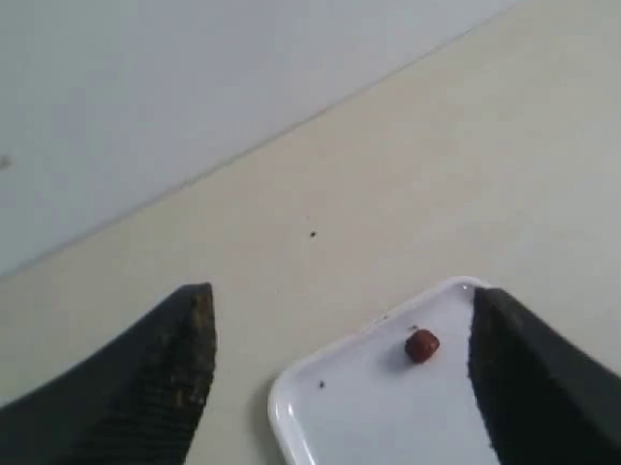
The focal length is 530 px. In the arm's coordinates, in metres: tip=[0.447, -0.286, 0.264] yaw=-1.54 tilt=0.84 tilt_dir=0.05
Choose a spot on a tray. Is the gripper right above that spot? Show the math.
Tray: pixel (365, 422)
Spot straight below the gripper: (354, 417)
Offset right in the image ≈ 0.008 m
Offset up in the image ≈ -0.004 m
Image right, in the arm's axes = (cos(yaw), sin(yaw)) = (cos(-1.54), sin(-1.54)) = (0.031, -1.000)
Image up, in the arm's axes = (-sin(yaw), cos(yaw)) = (1.000, 0.031)
Move = offset right × image right + offset up × image up = 0.008 × (0.031, -1.000) + (-0.004) × (1.000, 0.031) = (-0.004, -0.008) m
Target = tip + move = (0.447, -0.286) + (-0.004, -0.008) = (0.443, -0.294) m
Length of the move = √((-0.004)² + (-0.008)²) = 0.009 m
Lined up (within 0.02 m)? 0.009 < 0.02, so yes
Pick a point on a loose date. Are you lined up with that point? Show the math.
Loose date: pixel (421, 346)
Spot straight below the gripper: (354, 417)
Offset right in the image ≈ 0.048 m
Offset up in the image ≈ 0.045 m
Image right, in the arm's axes = (cos(yaw), sin(yaw)) = (cos(-1.54), sin(-1.54)) = (0.031, -1.000)
Image up, in the arm's axes = (-sin(yaw), cos(yaw)) = (1.000, 0.031)
Move = offset right × image right + offset up × image up = 0.048 × (0.031, -1.000) + 0.045 × (1.000, 0.031) = (0.046, -0.047) m
Target = tip + move = (0.447, -0.286) + (0.046, -0.047) = (0.493, -0.333) m
Length of the move = √(0.046² + (-0.047)²) = 0.066 m
Lined up (within 0.02 m)? 0.066 ≥ 0.02, so no
